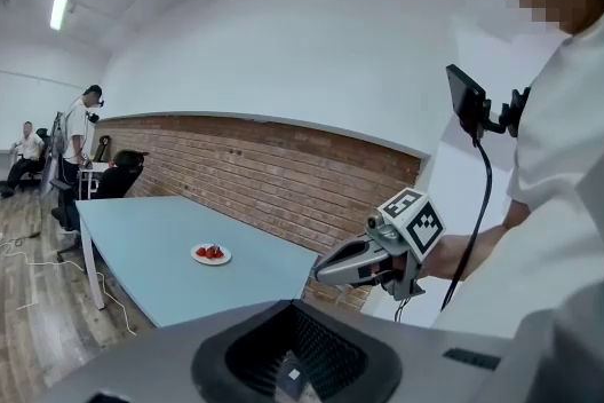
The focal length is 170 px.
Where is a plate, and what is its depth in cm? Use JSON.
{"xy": [228, 254], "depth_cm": 65.1}
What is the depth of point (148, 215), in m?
0.752
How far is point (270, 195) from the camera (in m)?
1.033
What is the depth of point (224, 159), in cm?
111.5
